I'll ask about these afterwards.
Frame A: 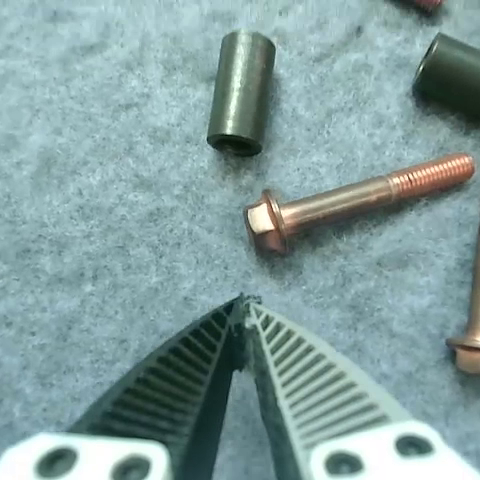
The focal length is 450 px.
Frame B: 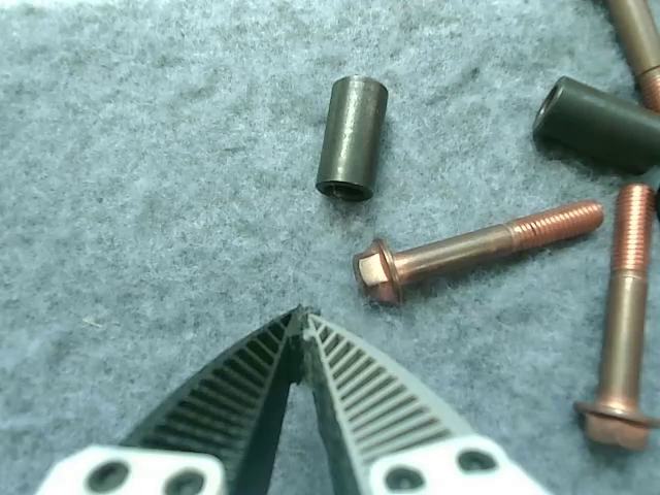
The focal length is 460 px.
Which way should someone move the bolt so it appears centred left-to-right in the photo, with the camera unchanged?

left

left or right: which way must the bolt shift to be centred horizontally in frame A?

left

